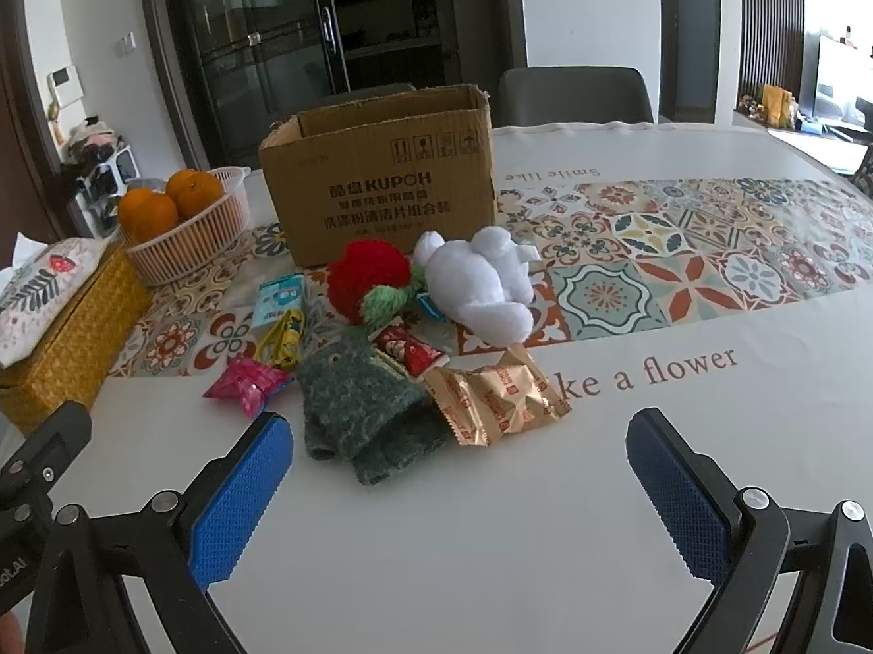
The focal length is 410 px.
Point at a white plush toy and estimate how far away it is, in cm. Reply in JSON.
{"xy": [479, 278], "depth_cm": 31.5}
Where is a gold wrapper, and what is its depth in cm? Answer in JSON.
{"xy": [509, 396], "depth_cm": 25.2}
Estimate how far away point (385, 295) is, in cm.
31.0
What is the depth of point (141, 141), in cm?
139.8
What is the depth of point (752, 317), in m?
0.311
